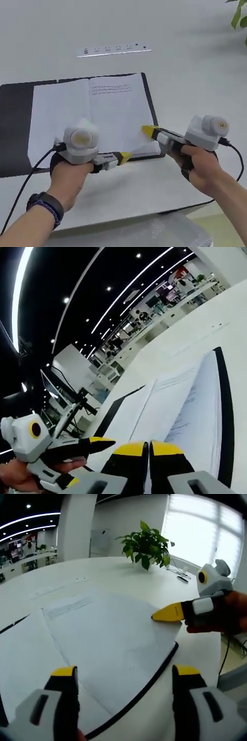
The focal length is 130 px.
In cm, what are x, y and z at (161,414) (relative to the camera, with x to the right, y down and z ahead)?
(7.1, 8.4, 23.4)

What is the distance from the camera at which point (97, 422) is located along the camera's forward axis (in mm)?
577

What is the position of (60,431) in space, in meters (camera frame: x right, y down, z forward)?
(-0.310, 0.275, 0.538)

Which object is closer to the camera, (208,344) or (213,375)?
(213,375)

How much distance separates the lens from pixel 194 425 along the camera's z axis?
0.152m

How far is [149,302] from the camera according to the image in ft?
16.927

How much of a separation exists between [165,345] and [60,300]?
3458 millimetres

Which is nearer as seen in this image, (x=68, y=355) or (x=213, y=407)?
(x=213, y=407)

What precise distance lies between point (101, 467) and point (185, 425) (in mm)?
227

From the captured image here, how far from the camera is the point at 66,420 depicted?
56.6cm

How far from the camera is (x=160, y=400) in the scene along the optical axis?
27.9 centimetres

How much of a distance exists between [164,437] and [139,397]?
0.688 feet

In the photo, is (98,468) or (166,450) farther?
(98,468)

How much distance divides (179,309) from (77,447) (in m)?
2.325

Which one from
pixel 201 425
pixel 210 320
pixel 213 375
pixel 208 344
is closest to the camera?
pixel 201 425

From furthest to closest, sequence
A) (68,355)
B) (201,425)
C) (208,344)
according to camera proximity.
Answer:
(68,355)
(208,344)
(201,425)

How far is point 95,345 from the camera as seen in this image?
5.804 m

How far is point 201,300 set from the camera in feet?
11.201

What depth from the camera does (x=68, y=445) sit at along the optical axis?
0.201 m

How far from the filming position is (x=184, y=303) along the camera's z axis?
1.969m

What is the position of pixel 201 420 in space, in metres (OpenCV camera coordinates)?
(0.104, 0.066, 0.147)

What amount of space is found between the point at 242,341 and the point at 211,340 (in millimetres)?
115

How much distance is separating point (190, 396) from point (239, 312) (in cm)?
34.6
